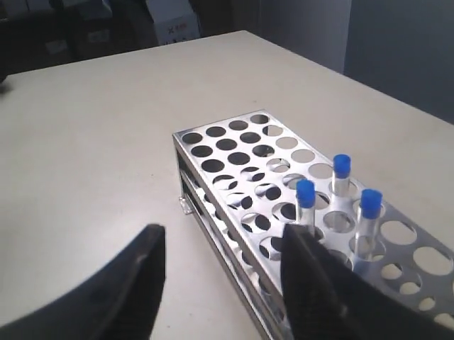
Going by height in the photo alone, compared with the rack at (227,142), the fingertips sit lower.
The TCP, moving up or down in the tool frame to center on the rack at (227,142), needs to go 4cm down.
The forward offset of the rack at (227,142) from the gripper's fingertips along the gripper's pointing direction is 23cm.
